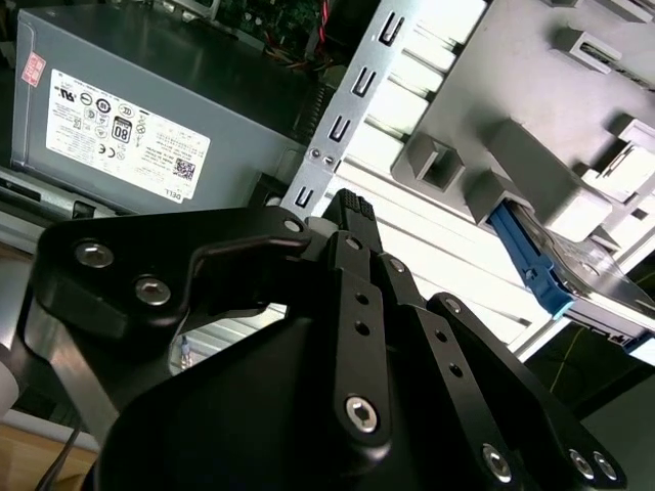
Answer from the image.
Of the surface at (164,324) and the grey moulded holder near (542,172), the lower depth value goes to the surface at (164,324).
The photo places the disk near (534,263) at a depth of 27.1 centimeters.
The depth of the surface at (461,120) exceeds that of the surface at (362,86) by 17.0 centimeters.
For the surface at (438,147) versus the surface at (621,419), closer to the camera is the surface at (438,147).
